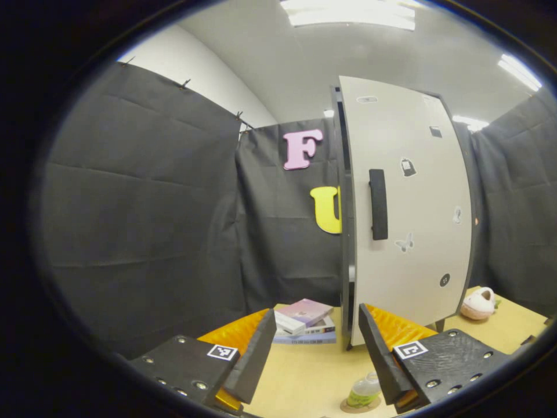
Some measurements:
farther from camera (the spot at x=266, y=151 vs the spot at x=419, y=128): The spot at x=266, y=151.
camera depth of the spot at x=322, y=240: 106.3 centimetres.
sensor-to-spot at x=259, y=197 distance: 124.5 centimetres.
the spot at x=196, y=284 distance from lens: 86.4 centimetres.
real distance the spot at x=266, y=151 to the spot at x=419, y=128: 113.4 centimetres.
